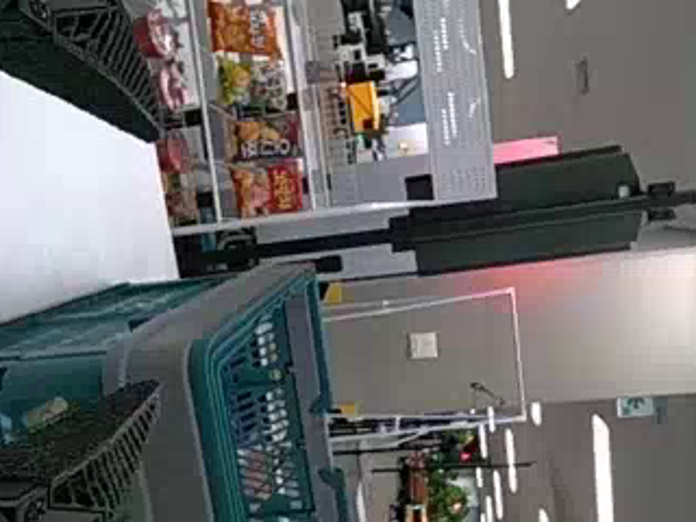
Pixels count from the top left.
(1) Find any basket. Give the pixel, then the depth in meters. Not visible? Then just say "none".
Solution: <179, 368>, 0.25 m
(2) i need the depth for the surface at <640, 346>
Solution: The z-distance from the camera to the surface at <640, 346> is 2.16 m.
